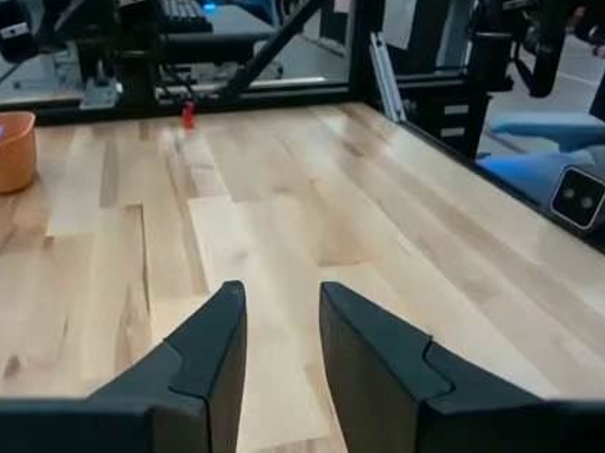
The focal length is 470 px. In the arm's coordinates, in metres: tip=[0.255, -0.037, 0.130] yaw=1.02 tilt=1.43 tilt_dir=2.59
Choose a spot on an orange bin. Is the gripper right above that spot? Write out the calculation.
Orange bin: pixel (3, 176)
Spot straight below the gripper: below the picture
Error right in the picture ≈ -0.253 m
Error up in the picture ≈ 0.349 m
Picture right, in the arm's axes = (cos(yaw), sin(yaw)) = (cos(1.02), sin(1.02)) = (0.523, 0.852)
Picture up, in the arm's axes = (-sin(yaw), cos(yaw)) = (-0.852, 0.523)
Move = error right × picture right + error up × picture up = -0.253 × (0.523, 0.852) + 0.349 × (-0.852, 0.523) = (-0.430, -0.033) m
Goal = tip + move = (0.255, -0.037) + (-0.430, -0.033) = (-0.175, -0.070) m
Length of the move = √((-0.430)² + (-0.033)²) = 0.431 m
Lined up (within 0.02 m)? 0.431 ≥ 0.02, so no
